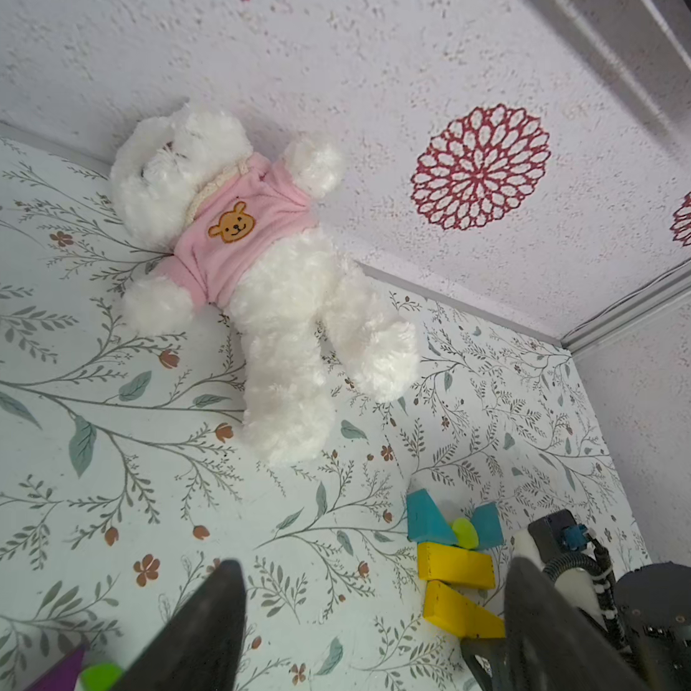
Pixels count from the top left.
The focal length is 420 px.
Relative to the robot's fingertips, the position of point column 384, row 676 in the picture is lower.
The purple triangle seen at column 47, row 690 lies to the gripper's left.
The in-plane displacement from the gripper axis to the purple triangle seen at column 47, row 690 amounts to 16.9 cm left and 15.6 cm down.
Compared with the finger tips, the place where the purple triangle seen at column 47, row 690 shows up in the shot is lower.
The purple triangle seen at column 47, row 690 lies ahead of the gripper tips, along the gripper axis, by 5.2 cm.
